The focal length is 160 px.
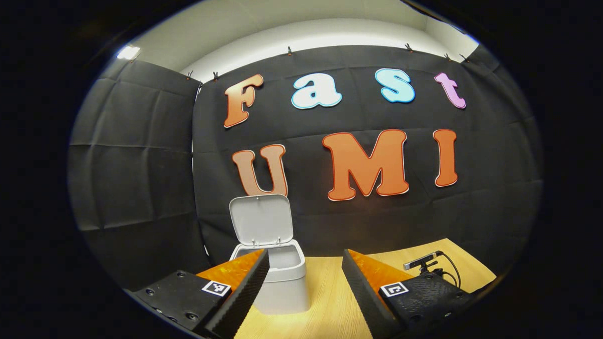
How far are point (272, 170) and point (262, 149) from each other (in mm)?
131

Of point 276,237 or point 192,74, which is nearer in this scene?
point 276,237

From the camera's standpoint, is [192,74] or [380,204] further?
[192,74]

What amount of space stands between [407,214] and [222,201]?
1.00m

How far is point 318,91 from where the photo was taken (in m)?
0.73

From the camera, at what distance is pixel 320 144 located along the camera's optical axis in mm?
706

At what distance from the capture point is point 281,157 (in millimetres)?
756

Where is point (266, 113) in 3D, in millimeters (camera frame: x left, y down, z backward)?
(193, -353, -815)

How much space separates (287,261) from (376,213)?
18.37 inches

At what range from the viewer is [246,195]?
863mm

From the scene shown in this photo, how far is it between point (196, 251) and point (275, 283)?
71.1cm

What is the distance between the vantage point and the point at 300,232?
796 mm

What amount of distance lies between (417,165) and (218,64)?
5.551 feet

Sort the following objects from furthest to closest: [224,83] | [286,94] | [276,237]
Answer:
1. [224,83]
2. [286,94]
3. [276,237]

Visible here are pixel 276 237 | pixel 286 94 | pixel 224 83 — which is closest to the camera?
pixel 276 237

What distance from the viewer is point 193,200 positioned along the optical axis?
0.82m

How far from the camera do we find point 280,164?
75.9cm

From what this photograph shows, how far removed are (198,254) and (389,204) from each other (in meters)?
1.12

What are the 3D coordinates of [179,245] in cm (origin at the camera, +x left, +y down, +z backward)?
(68.7, 47.1, -59.7)

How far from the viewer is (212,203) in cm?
84.1

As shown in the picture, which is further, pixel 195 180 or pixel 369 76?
pixel 195 180

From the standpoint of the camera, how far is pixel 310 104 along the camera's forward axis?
740 mm

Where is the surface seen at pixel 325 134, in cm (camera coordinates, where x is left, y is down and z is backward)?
(-10.8, -18.0, -70.2)
